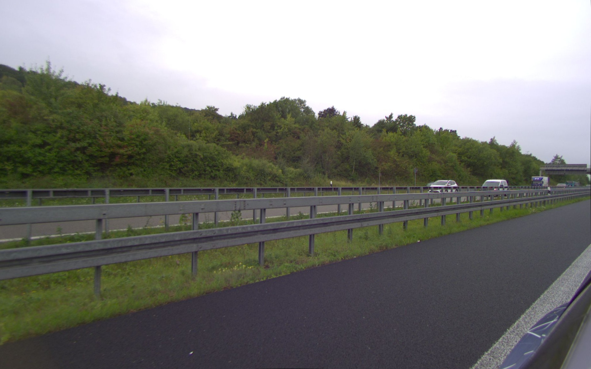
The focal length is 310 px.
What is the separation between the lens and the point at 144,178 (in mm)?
19989

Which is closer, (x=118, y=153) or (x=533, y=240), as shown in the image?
(x=533, y=240)

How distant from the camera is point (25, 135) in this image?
53.0 ft

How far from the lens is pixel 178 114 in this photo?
176 ft

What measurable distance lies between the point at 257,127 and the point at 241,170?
3566 centimetres

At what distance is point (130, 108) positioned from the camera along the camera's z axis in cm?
2336

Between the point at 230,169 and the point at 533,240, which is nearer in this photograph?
the point at 533,240

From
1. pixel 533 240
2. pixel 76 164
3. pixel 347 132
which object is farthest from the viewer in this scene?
pixel 347 132

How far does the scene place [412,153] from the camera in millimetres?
65600

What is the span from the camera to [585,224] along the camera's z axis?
11381mm

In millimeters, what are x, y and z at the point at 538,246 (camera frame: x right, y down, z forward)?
(5862, 1488, 7257)

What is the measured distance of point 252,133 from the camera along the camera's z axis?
2330 inches

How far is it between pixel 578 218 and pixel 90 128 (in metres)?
25.0

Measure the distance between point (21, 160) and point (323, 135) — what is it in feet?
142

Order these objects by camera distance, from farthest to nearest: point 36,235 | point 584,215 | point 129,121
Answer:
point 129,121 > point 584,215 > point 36,235

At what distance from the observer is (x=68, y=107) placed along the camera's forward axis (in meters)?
20.4

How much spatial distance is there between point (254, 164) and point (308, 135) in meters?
29.2

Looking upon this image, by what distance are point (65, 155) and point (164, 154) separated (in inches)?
217

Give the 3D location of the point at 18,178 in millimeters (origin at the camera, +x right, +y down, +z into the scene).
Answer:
(-14392, -129, 16074)

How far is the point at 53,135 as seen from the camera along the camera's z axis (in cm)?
1734

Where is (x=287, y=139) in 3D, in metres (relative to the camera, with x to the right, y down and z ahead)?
(-0.78, -7.81, 58.99)

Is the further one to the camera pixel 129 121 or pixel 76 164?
pixel 129 121

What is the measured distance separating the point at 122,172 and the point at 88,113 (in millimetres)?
4591
